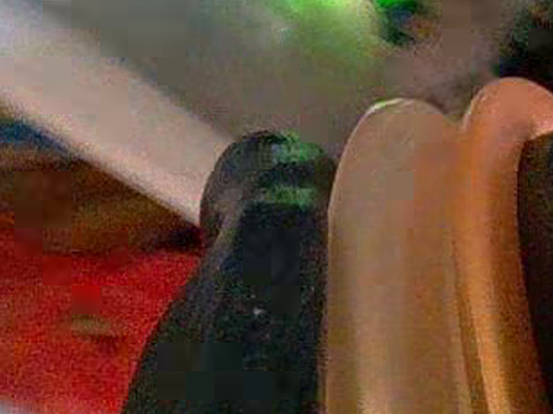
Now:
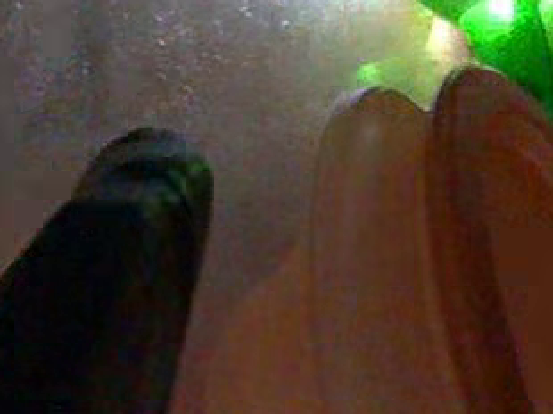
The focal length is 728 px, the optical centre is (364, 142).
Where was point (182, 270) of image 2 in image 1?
on the gripper
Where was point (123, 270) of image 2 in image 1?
on the gripper
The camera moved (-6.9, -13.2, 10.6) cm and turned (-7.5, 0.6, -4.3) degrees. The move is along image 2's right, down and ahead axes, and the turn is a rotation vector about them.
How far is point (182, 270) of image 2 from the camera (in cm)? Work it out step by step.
Match in image 1: it moves with the camera, so can't triangulate
Depth ≈ 8.4 cm
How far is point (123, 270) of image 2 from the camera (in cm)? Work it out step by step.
Match in image 1: it moves with the camera, so can't triangulate
Depth ≈ 7.0 cm
